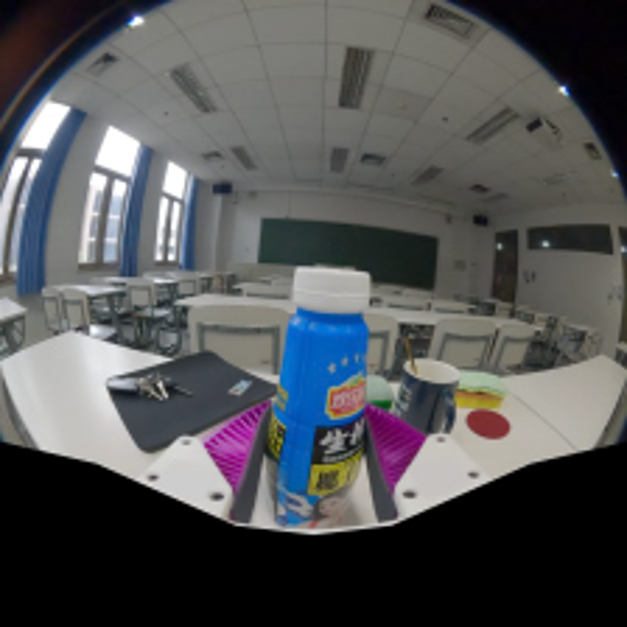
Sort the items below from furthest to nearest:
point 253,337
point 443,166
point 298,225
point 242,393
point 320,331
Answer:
point 298,225
point 443,166
point 253,337
point 242,393
point 320,331

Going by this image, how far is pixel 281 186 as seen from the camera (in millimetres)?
5565

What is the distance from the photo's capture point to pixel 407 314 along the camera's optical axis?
132.6 cm

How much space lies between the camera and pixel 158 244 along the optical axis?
168.54 inches

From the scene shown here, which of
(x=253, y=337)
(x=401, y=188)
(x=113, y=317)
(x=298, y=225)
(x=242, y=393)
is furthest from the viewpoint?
(x=298, y=225)

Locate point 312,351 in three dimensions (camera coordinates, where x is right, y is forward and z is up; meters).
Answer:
(-0.001, 0.106, -0.017)

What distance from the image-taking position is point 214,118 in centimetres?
231.9

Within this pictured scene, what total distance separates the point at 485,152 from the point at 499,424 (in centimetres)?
399.4

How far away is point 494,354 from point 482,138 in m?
2.995

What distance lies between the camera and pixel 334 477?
0.112m

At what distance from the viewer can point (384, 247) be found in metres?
5.951

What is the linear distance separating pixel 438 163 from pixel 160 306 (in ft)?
15.603

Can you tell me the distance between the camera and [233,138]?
3.019 metres

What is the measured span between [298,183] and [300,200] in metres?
0.506

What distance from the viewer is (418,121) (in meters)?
2.185

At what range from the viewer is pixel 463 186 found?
3.894 metres

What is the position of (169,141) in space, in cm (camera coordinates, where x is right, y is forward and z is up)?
(-237.3, 268.6, 281.0)

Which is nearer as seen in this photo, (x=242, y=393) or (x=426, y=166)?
(x=242, y=393)

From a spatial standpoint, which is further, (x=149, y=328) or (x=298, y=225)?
(x=298, y=225)

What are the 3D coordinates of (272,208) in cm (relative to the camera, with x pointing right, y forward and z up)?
(-104.8, 583.0, 266.2)

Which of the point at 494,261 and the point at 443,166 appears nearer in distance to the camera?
the point at 443,166

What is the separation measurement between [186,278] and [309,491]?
343.4 cm

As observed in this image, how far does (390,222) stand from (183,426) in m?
6.480
